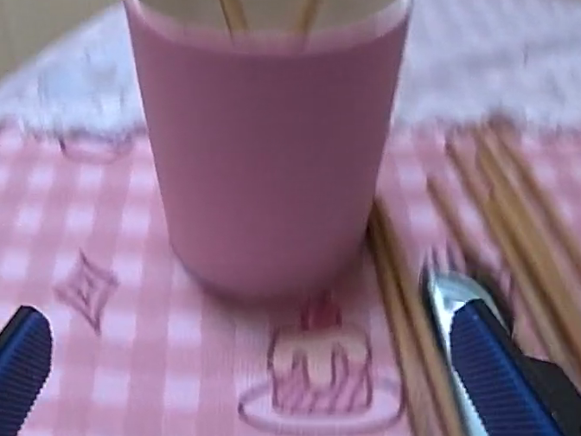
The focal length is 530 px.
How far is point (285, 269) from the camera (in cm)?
17.6
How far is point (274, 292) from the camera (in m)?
0.186
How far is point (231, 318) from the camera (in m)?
0.186
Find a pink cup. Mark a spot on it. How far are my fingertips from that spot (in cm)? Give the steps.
Where the fingertips would meet: pixel (248, 304), depth ≈ 13.1 cm
Pink cup: pixel (270, 122), depth ≈ 13.0 cm
Ahead = object depth - fingertip depth = 13.0 - 13.1 = -0.1 cm
Right of the fingertips ≈ 0.5 cm
Down from the fingertips ≈ -4.5 cm
Straight-line distance = √(ahead² + right² + down²) = √((-0.1)² + 0.5² + (-4.5)²) = 4.5 cm
